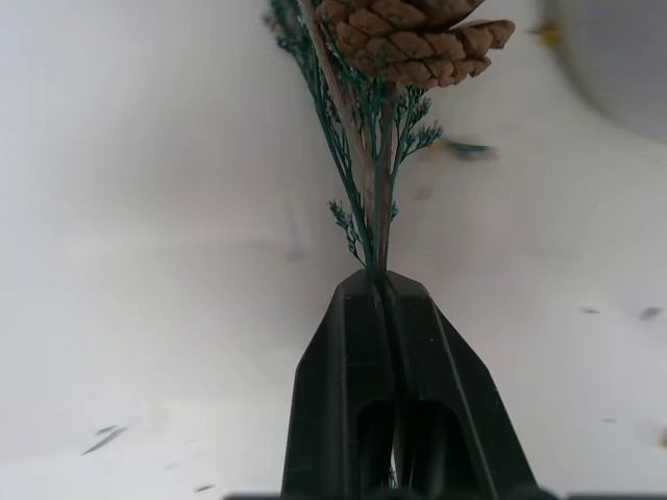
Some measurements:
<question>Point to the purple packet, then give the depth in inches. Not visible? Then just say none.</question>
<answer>none</answer>
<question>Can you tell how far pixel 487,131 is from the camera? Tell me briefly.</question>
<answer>Pixel 487,131 lies at roughly 4.3 in from the camera.</answer>
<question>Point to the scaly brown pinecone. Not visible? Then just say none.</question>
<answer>412,38</answer>
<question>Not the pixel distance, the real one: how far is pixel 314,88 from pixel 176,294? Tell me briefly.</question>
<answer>Pixel 176,294 lies at a distance from pixel 314,88 of about 2.6 in.</answer>
